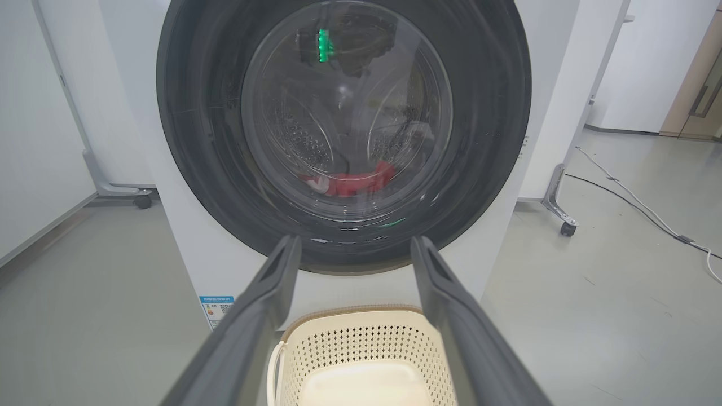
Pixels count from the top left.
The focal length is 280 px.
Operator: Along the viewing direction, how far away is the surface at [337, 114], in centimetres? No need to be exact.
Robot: I'd estimate 43 centimetres.
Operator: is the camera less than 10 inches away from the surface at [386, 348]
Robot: no
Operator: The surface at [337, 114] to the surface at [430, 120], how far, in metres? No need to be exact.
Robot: My estimate is 0.14 metres.
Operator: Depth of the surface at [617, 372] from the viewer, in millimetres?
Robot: Depth: 540 millimetres.
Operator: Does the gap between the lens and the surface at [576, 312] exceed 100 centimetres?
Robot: no
